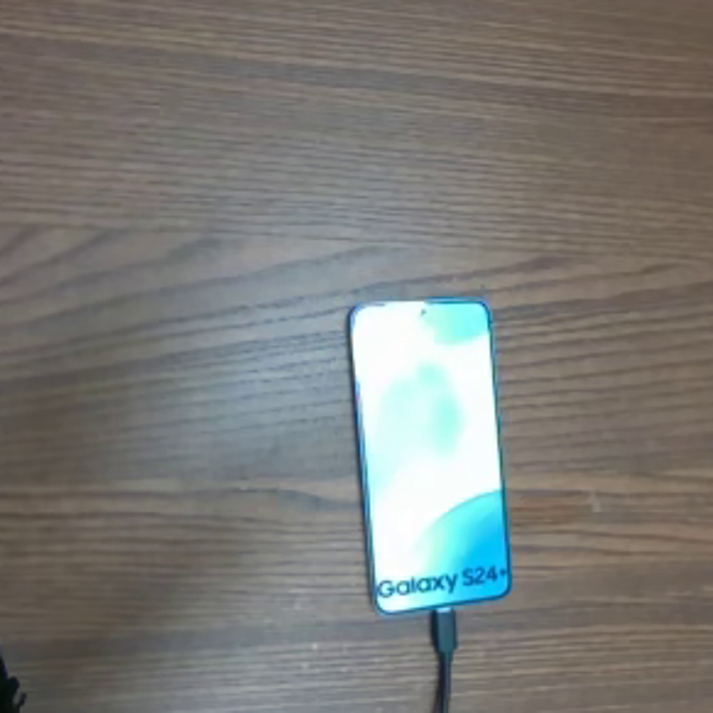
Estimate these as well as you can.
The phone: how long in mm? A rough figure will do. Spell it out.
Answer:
one hundred fifty-seven millimetres
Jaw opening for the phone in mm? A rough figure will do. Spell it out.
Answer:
seventy-four millimetres
